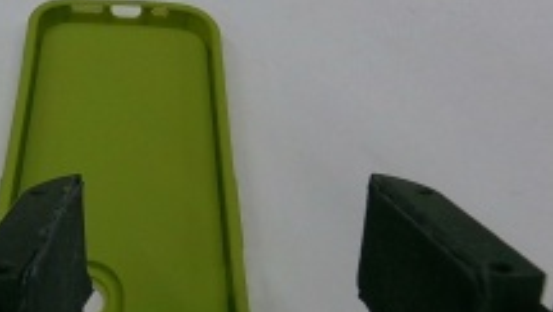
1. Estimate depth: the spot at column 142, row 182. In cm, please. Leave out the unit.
19.0
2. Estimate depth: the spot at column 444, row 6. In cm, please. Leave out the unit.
29.6
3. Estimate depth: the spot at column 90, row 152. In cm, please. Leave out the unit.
19.1
